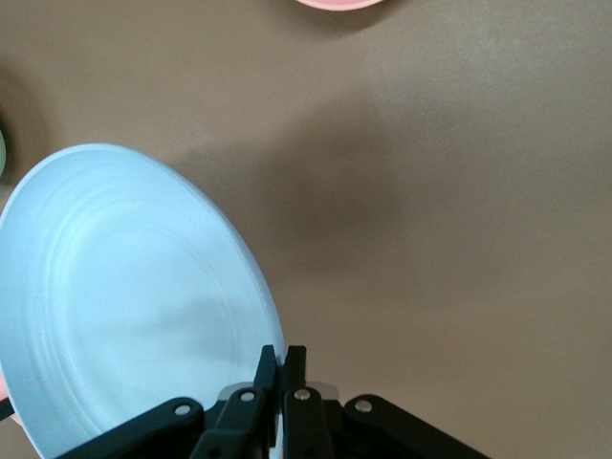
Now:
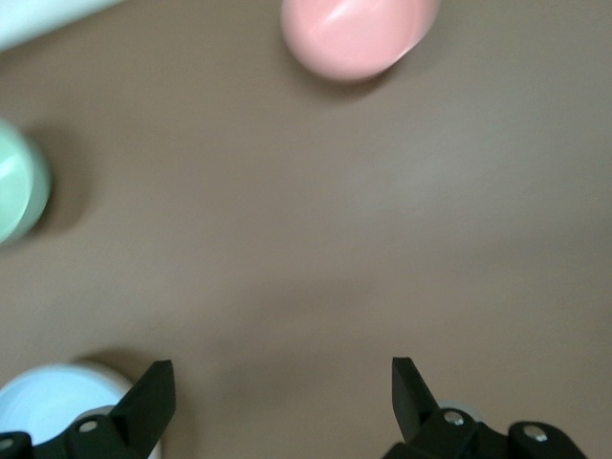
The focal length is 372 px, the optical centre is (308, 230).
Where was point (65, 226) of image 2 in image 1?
hidden
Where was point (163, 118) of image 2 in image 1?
[110, 55]
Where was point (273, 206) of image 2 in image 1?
[245, 175]
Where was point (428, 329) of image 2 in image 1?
[413, 326]
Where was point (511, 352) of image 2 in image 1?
[503, 360]
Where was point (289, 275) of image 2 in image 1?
[264, 254]
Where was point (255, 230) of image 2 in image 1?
[226, 202]
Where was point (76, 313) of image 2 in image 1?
hidden
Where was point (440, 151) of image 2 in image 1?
[460, 117]
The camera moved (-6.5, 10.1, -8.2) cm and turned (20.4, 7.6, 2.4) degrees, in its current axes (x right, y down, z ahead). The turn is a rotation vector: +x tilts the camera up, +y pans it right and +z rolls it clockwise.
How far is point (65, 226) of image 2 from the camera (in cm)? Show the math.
In image 1: hidden, so can't triangulate
Depth ≈ 43.3 cm
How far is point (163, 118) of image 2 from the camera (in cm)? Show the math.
In image 1: (110, 55)
Lens distortion: small
Corrected for the turn = (110, 55) rotated by (-20.4, -7.6, -2.4) degrees = (60, 200)
Parallax in x = 60 - 163 = -103 px
Pixels from centre = 60 - 308 = -248 px
Depth = (focal length · move right - pixels from centre · move ahead) / parallax = (372 · (-6.5) - (-248) · (-8.2)) / (-103) = (-2418 - 2033.6) / (-103) = -4451.6 / (-103) = 43.2 cm
